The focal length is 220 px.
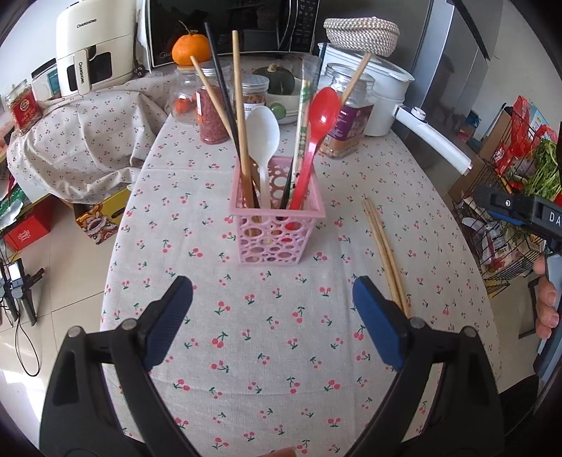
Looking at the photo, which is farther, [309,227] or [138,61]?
[138,61]

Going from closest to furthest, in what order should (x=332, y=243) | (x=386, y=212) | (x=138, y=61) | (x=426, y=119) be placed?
(x=332, y=243) → (x=386, y=212) → (x=138, y=61) → (x=426, y=119)

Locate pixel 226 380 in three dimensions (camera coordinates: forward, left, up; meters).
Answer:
(0.164, 0.044, -0.154)

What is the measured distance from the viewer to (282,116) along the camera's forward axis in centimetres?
34.9

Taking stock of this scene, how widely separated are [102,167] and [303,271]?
0.562 meters

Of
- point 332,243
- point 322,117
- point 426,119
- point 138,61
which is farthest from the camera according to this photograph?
point 426,119

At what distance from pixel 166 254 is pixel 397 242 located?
0.317 metres

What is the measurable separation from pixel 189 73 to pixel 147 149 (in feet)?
0.822

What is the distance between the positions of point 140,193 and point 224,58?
42.9 cm

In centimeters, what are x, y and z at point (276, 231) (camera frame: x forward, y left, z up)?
(19.5, -0.4, -1.0)

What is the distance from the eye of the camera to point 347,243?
274mm

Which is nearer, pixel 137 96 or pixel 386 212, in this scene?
pixel 386 212

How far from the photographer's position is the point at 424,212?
0.326 m

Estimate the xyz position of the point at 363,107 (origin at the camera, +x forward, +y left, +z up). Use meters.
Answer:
(0.298, -0.151, 0.187)

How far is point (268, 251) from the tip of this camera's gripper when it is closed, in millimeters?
90

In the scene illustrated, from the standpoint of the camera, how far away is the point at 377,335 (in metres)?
0.076

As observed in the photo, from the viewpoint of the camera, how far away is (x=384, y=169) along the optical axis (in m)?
0.384

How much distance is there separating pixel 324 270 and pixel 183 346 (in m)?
0.181

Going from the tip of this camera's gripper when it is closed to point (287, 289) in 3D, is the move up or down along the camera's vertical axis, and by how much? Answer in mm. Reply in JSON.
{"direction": "down", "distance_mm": 41}

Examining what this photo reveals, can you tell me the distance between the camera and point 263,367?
176 millimetres

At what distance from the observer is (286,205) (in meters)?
0.218

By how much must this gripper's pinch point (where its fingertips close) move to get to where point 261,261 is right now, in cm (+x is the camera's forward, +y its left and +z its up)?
(10.8, 1.1, -1.1)

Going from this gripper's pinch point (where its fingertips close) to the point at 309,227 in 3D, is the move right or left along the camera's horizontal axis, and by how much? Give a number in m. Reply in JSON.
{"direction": "right", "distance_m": 0.033}

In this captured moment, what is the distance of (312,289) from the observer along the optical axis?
0.232m

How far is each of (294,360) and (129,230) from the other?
259 mm

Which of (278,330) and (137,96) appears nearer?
(278,330)

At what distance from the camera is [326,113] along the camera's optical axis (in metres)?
0.167
